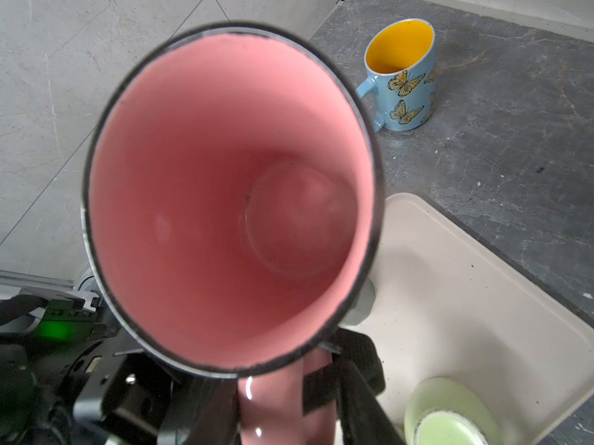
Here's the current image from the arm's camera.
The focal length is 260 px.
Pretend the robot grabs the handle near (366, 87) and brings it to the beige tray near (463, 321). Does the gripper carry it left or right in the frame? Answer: Right.
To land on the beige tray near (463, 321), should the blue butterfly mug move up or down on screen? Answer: Down.
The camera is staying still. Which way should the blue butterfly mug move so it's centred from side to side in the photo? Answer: Left.
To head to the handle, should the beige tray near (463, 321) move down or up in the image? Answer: Up.
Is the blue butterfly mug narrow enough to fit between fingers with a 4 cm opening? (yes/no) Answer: No.
